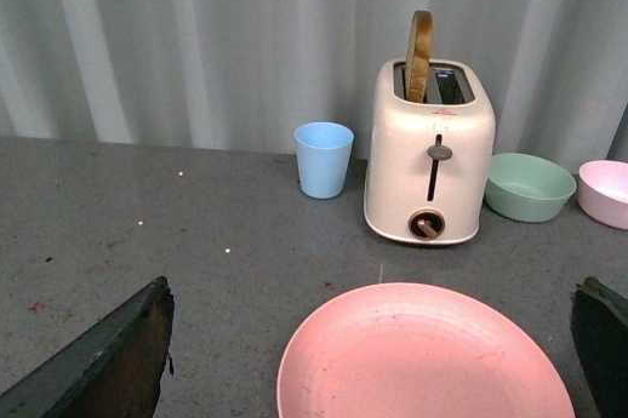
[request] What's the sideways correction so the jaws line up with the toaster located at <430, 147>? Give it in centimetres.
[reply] 10 centimeters right
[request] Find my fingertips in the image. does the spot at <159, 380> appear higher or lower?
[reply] lower
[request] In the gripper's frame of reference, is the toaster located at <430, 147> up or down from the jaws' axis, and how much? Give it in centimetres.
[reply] 13 centimeters down
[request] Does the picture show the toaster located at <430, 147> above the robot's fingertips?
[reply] yes
